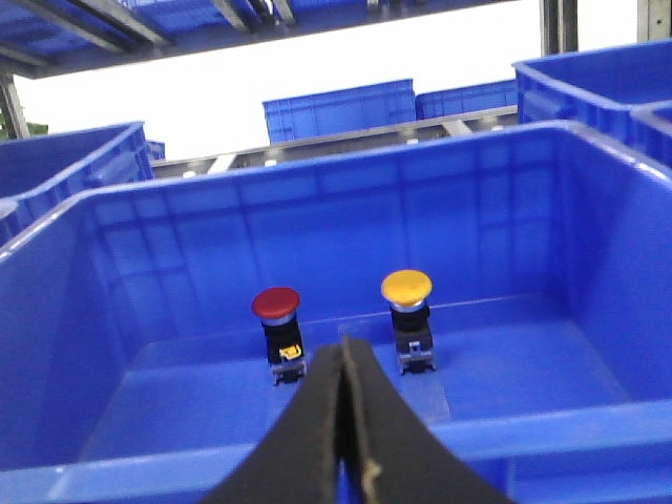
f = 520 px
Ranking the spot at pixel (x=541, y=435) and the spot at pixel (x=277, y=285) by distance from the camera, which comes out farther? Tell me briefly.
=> That would be the spot at pixel (x=277, y=285).
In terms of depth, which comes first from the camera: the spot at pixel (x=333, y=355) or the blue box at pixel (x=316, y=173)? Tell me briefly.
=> That would be the spot at pixel (x=333, y=355).
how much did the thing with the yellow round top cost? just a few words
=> can't tell from the photo
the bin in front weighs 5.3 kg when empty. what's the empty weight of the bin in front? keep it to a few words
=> 5.3 kg
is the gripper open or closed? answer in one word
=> closed
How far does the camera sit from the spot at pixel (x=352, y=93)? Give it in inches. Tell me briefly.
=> Estimated at 57.8 in.
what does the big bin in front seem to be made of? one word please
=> plastic
